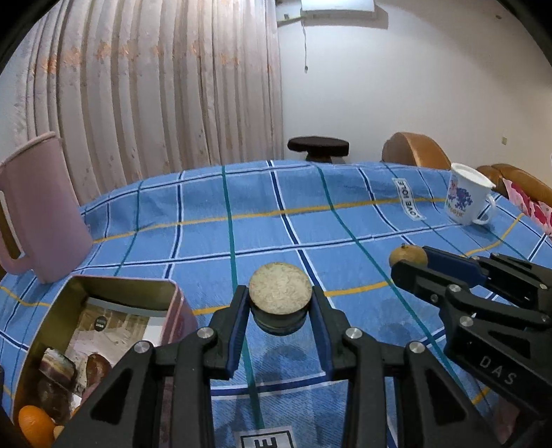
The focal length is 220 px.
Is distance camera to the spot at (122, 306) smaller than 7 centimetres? no
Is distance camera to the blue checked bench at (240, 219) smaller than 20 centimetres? no
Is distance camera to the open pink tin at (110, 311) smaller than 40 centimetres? yes
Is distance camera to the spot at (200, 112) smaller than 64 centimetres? no
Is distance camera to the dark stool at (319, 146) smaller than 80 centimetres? no
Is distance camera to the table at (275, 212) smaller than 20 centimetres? no
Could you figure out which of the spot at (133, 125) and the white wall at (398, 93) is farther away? That would be the white wall at (398, 93).
